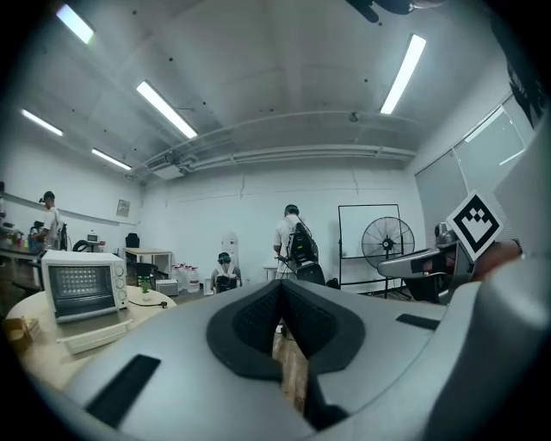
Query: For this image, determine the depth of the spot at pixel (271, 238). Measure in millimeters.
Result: approx. 2530 mm
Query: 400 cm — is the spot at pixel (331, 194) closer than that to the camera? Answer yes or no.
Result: yes
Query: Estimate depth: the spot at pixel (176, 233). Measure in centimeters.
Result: approx. 294 cm
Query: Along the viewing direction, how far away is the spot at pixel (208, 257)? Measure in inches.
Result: approx. 104 in
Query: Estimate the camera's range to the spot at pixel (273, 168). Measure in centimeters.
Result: approx. 284 cm
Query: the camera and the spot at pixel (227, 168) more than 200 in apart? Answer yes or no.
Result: no
